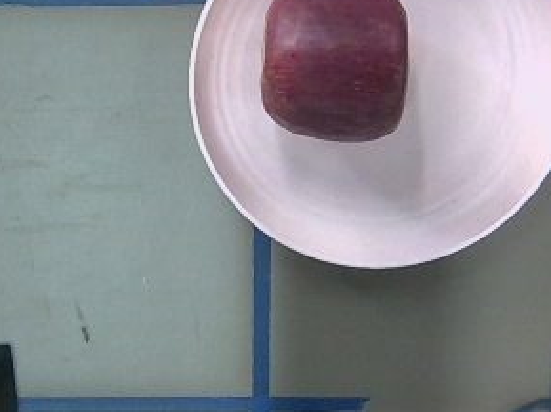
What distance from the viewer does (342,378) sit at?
531 mm

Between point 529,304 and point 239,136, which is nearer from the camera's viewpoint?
point 239,136

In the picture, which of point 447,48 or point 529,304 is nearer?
point 447,48

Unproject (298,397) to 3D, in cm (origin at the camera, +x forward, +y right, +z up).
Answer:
(53.3, 1.3, -11.2)

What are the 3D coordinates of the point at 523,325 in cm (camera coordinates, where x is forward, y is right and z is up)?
(52.6, 14.1, -6.8)

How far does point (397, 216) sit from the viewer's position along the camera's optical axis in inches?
19.48

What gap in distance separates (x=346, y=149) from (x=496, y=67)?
90 millimetres

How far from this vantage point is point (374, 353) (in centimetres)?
52.7

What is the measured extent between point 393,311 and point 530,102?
0.140 metres

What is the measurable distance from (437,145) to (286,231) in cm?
9.4

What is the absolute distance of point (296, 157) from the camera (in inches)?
19.12

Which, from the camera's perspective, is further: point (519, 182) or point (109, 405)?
point (109, 405)

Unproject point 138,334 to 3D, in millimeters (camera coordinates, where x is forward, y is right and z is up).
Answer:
(518, -80, -74)

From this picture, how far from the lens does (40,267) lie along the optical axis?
1.652 feet

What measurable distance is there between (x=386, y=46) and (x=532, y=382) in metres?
0.243

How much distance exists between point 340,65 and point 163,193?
0.144 meters

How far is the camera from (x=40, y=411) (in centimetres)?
52.9

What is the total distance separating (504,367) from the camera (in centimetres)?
53.3

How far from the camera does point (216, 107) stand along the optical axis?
0.465 m

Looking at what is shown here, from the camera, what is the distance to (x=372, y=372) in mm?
530

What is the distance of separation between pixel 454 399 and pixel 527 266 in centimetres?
9.0
